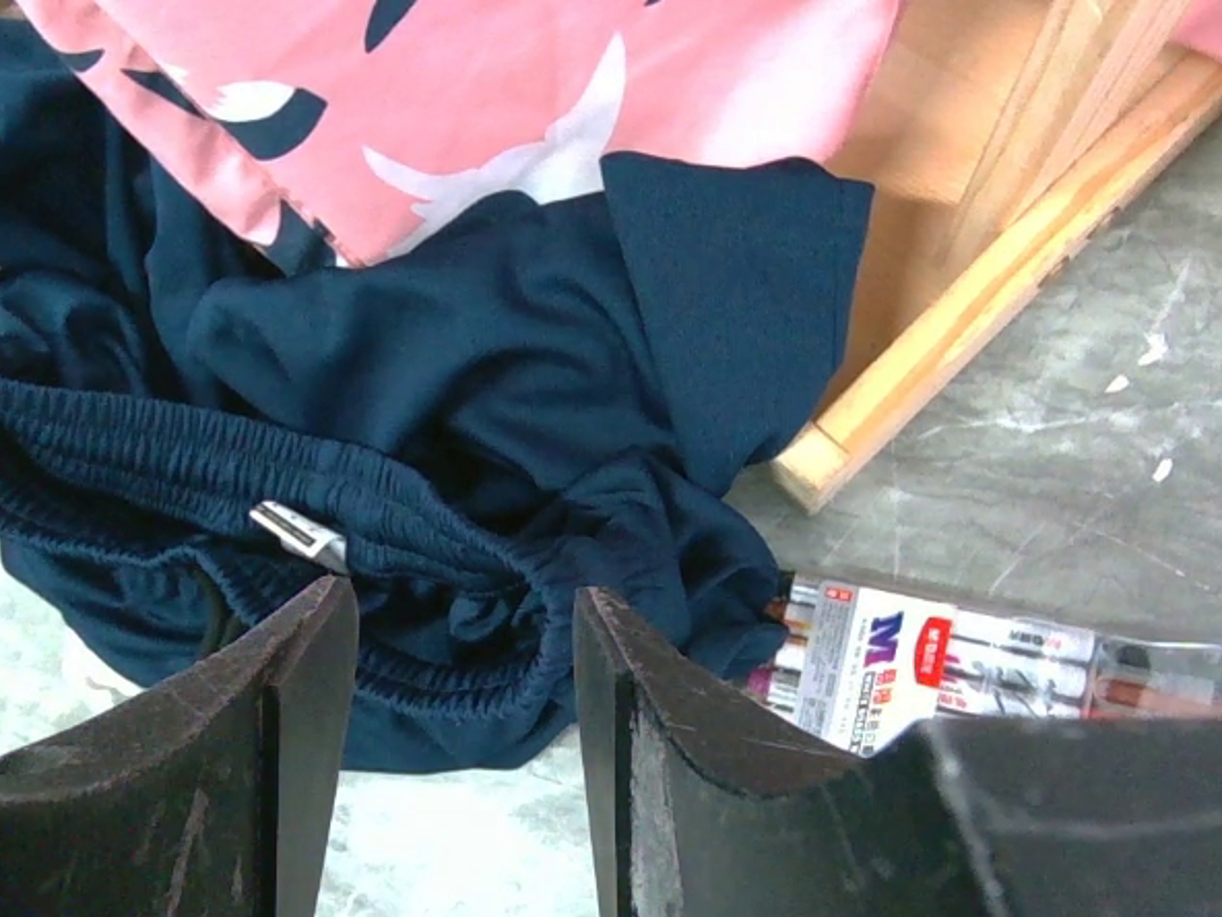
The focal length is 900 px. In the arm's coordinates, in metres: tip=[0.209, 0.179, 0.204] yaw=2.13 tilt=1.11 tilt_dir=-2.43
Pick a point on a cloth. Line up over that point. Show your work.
Cloth: at (345, 114)
Where the gripper would land: (641, 652)
Error right in the image ≈ -0.052 m
Error up in the image ≈ 0.133 m
Image right, in the arm's axes = (cos(yaw), sin(yaw)) = (cos(2.13), sin(2.13)) = (-0.531, 0.848)
Image up, in the arm's axes = (-sin(yaw), cos(yaw)) = (-0.848, -0.531)
Move = error right × image right + error up × image up = -0.052 × (-0.531, 0.848) + 0.133 × (-0.848, -0.531) = (-0.085, -0.115) m
Target = tip + move = (0.209, 0.179) + (-0.085, -0.115) = (0.124, 0.064) m
Length of the move = √((-0.085)² + (-0.115)²) = 0.143 m
Lined up to begin with (within 0.02 m)? 0.143 ≥ 0.02, so no
